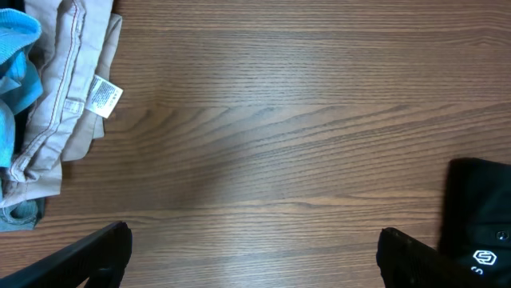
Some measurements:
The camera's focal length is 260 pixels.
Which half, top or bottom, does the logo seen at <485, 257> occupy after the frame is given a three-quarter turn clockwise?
top
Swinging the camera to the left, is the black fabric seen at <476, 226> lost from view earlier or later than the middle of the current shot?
earlier
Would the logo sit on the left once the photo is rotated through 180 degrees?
yes
